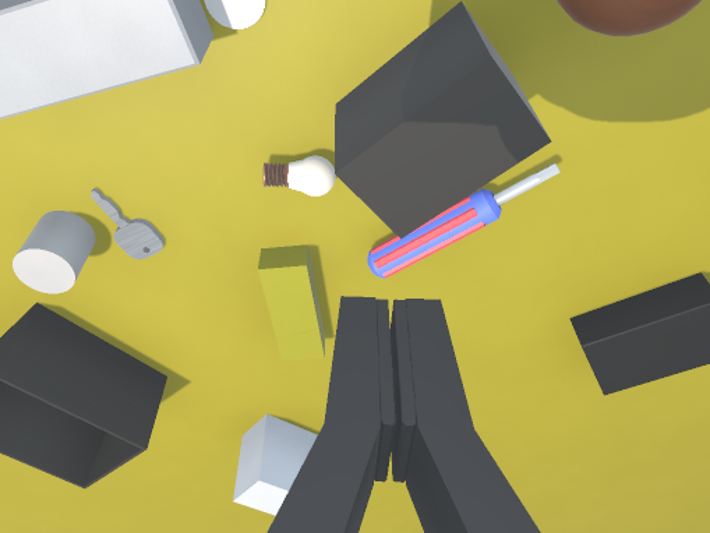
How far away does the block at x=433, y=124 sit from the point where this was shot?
approx. 20.4cm
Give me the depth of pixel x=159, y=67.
approx. 21.4cm
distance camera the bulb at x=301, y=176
approx. 26.8cm
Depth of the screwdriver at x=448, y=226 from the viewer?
approx. 28.8cm
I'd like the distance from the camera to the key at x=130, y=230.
approx. 30.1cm
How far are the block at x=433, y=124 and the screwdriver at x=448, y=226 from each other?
approx. 9.1cm
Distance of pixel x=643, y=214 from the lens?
approx. 30.7cm
